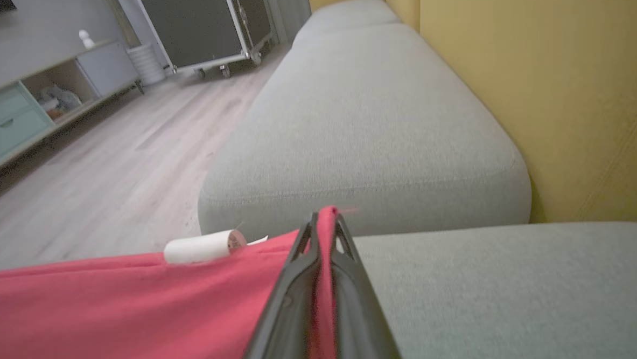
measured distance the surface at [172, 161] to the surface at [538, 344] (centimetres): 148.7
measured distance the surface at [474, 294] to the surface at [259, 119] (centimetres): 51.8
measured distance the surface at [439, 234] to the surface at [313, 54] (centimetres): 82.9
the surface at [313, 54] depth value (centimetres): 93.6
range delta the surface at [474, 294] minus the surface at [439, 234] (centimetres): -7.8
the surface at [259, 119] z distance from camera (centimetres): 59.5
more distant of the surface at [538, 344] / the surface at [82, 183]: surface at [82, 183]
